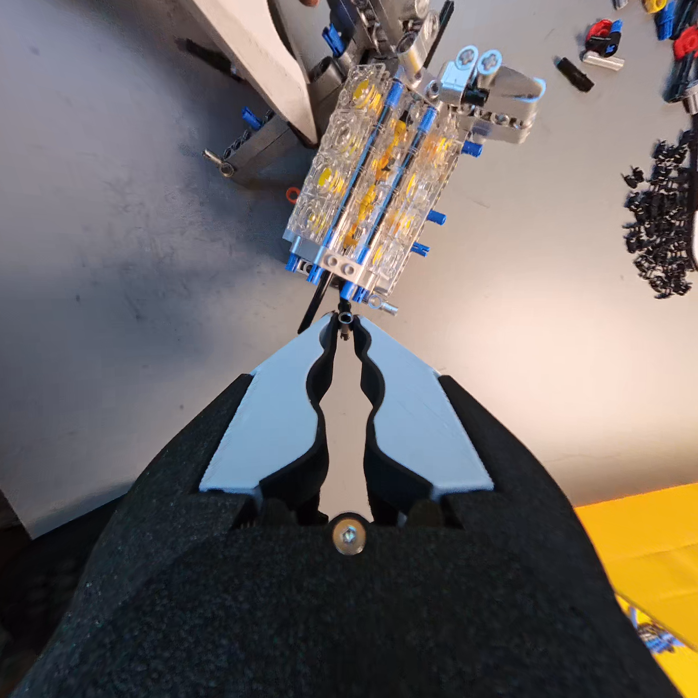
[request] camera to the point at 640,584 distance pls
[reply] approximately 173 mm
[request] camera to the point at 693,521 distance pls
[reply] approximately 209 mm
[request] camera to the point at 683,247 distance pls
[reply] approximately 199 mm
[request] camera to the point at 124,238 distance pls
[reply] approximately 173 mm
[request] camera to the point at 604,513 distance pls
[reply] approximately 231 mm
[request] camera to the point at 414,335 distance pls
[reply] approximately 201 mm
